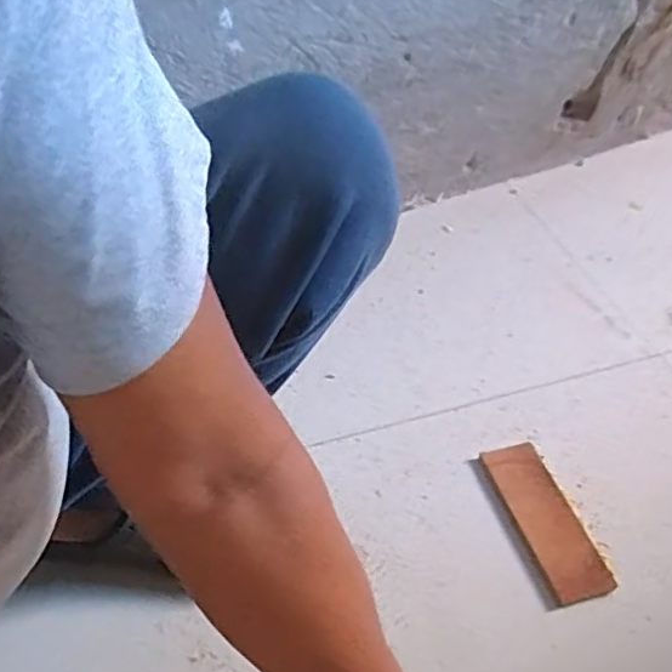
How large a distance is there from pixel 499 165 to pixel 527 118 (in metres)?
0.078

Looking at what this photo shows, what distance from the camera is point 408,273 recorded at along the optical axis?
1047mm

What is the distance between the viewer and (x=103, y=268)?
0.790 feet

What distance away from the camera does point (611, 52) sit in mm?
1197

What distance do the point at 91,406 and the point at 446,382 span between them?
0.664 meters

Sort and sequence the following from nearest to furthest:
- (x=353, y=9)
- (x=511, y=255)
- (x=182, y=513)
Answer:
(x=182, y=513) < (x=353, y=9) < (x=511, y=255)

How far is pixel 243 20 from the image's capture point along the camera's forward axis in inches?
34.20

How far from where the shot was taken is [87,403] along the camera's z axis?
0.268 meters

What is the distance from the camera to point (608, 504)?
0.765 metres

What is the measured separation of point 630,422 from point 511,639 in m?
0.330

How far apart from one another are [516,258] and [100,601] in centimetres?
75.6

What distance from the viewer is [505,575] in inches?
27.16

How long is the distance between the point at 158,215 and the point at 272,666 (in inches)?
10.00

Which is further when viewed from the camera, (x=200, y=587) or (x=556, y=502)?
(x=556, y=502)

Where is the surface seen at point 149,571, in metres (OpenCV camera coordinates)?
(-0.190, 0.241, 0.673)

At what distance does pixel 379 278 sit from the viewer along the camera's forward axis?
1.038m

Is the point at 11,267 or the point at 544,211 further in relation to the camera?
the point at 544,211

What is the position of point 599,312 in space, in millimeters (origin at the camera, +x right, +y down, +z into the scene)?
(364, -25, 1002)

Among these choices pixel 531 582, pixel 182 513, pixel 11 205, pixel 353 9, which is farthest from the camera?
pixel 353 9

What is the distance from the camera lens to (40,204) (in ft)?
0.733

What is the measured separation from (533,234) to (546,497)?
498 mm

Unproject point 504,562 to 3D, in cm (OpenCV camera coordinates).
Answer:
(17.4, 23.6, 70.2)

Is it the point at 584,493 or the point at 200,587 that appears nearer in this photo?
the point at 200,587
